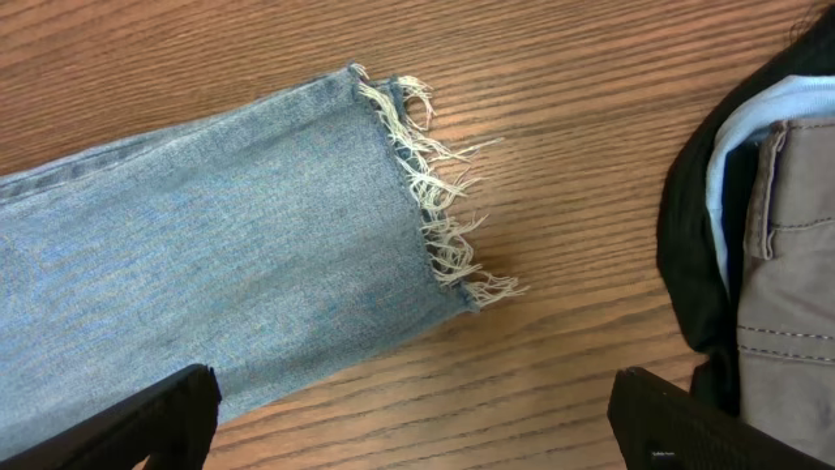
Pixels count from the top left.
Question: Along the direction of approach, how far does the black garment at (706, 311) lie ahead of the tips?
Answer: 8.1 centimeters

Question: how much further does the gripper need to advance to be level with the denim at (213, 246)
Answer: 11.9 centimeters

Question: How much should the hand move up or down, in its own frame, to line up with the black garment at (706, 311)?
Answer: 3.6 centimeters down

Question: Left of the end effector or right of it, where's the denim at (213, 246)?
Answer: left

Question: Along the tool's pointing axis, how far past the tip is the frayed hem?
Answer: 10.0 centimeters

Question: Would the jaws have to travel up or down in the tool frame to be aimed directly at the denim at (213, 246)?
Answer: down

